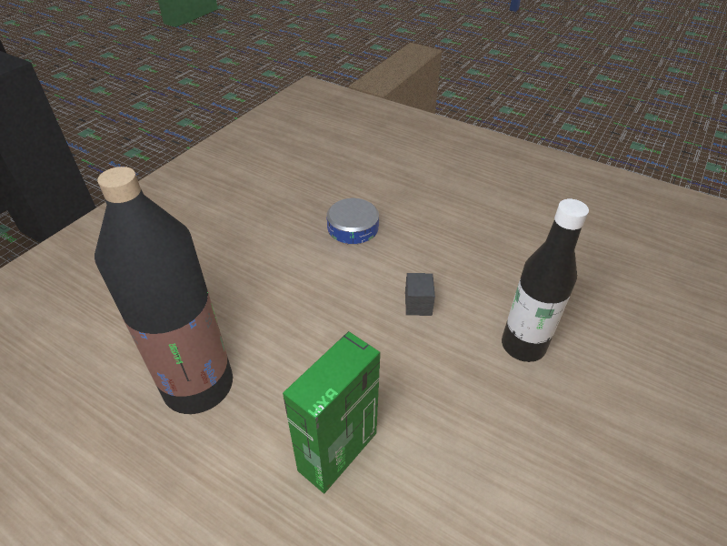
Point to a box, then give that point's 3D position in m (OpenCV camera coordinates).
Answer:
(333, 409), at (-0.027, 0.124, 0.474)

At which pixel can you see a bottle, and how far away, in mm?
(162, 295), 488 mm

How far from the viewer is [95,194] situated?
1.990m

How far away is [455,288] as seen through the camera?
0.778 metres

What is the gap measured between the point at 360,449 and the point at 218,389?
0.183 m

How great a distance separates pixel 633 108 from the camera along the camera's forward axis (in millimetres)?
2485

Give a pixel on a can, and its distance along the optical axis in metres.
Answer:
(353, 221), 0.832 metres

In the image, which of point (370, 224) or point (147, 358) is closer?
point (147, 358)

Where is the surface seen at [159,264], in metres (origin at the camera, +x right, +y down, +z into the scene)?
(-0.183, -0.008, 0.469)

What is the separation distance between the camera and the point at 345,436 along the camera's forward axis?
53.2 centimetres

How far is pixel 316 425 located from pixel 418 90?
5.184 feet

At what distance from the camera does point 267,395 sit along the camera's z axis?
64.9cm

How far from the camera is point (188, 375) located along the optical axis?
577mm

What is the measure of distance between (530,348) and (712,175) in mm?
1925

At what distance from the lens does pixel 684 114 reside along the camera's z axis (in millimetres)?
2451

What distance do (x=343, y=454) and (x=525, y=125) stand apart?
215.0 cm

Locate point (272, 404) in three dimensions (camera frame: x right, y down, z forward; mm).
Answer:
(-112, 160, 640)

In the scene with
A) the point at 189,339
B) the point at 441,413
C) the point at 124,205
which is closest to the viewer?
the point at 124,205

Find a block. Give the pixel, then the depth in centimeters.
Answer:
[419,294], 71.2 centimeters

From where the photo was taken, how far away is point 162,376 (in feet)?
1.889

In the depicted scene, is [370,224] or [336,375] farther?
[370,224]
